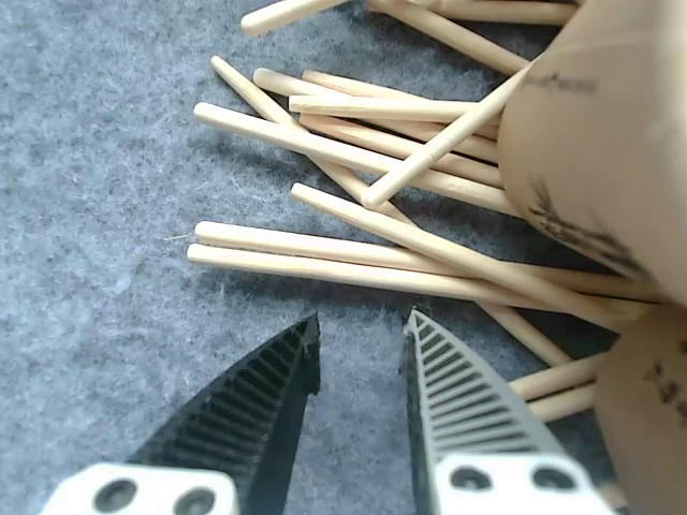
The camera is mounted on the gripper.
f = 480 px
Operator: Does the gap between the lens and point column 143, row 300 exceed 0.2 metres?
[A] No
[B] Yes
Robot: A
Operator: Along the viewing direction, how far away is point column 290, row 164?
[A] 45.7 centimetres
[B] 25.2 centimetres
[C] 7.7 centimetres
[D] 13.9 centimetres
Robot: D
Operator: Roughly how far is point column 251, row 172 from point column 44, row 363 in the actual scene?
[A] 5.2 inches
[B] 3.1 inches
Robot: B
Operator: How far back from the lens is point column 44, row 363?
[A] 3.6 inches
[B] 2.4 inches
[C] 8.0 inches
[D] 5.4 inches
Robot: D
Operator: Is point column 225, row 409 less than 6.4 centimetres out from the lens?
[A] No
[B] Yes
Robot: A
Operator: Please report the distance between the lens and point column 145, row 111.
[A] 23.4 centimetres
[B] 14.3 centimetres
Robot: B
